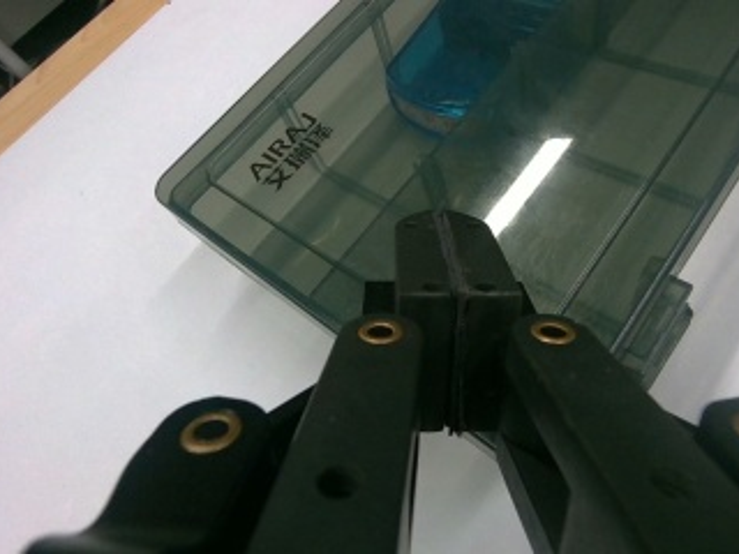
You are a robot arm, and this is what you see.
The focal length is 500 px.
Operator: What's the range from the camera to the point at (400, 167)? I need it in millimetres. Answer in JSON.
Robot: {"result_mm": 190}
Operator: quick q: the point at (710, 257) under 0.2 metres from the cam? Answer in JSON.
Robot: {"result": true}
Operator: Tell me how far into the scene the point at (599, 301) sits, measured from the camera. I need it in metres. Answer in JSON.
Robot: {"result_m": 0.143}
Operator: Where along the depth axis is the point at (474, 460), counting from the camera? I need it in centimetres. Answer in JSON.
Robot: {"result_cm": 13.5}
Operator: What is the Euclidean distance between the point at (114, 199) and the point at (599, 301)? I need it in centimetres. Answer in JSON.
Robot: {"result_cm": 20.9}
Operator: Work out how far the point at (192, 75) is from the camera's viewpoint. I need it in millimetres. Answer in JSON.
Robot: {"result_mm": 263}
